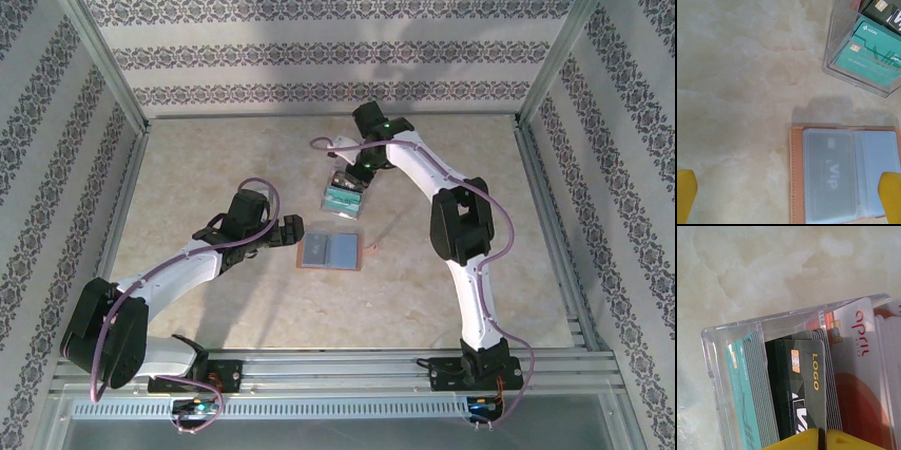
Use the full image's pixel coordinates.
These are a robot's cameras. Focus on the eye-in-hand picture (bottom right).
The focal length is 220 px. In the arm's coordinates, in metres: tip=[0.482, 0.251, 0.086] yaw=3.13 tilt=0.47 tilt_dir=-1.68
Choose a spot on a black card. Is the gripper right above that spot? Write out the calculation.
Black card: pixel (801, 390)
Spot straight below the gripper: (816, 406)
Gap right in the image ≈ -0.009 m
Gap up in the image ≈ 0.021 m
Image right, in the arm's axes = (cos(yaw), sin(yaw)) = (cos(3.13), sin(3.13)) = (-1.000, 0.012)
Image up, in the arm's axes = (-sin(yaw), cos(yaw)) = (-0.012, -1.000)
Move = gap right · image right + gap up · image up = -0.009 · (-1.000, 0.012) + 0.021 · (-0.012, -1.000) = (0.009, -0.021) m
Goal = tip + move = (0.482, 0.251) + (0.009, -0.021) = (0.491, 0.230) m
Length of the move = √(0.009² + (-0.021)²) = 0.023 m
Lined up (within 0.02 m)? 0.023 ≥ 0.02, so no
